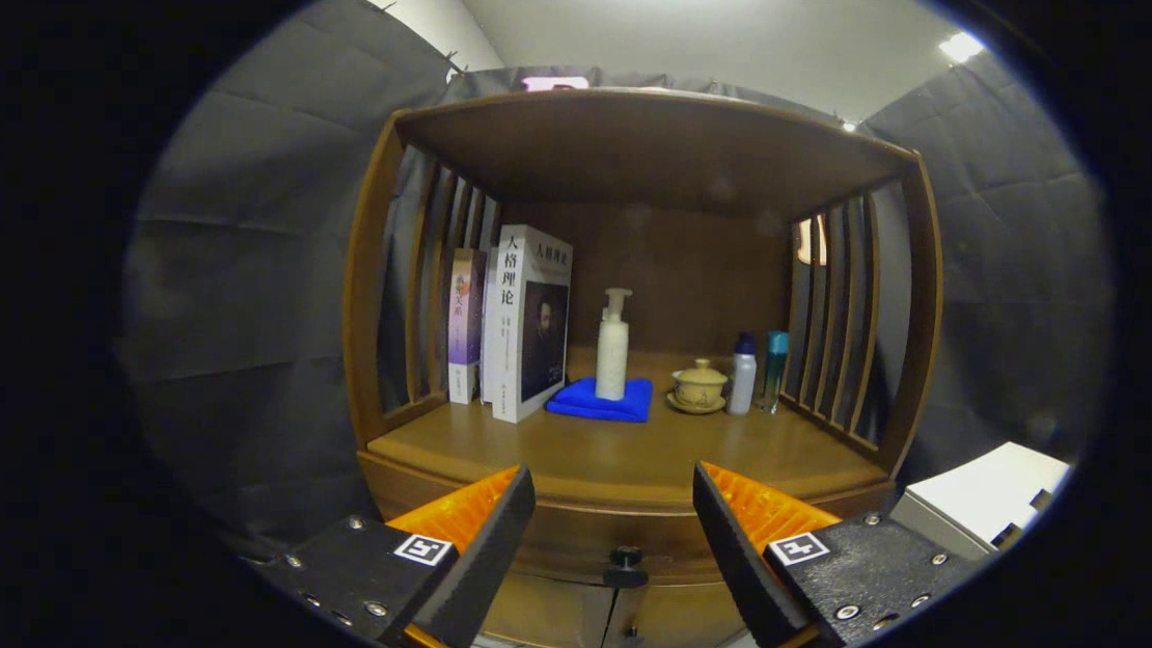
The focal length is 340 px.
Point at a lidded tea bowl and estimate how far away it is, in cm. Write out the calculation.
Position in the image: (700, 386)
Edges: (673, 385), (724, 388)
Apparent span = sqrt((724 - 673)^2 + (388 - 385)^2) = 51 px
Physical span ≈ 7.4 cm
Depth = focal length * physical span / apparent span = 340 * 7.4 / 51 = 49.3 cm
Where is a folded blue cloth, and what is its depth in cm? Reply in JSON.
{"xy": [598, 408], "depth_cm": 44.2}
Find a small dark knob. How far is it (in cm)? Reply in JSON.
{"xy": [624, 559], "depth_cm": 23.5}
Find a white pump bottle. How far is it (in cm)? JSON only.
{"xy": [612, 348], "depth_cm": 48.2}
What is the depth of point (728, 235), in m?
0.57
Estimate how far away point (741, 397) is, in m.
0.46
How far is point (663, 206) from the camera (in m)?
0.55
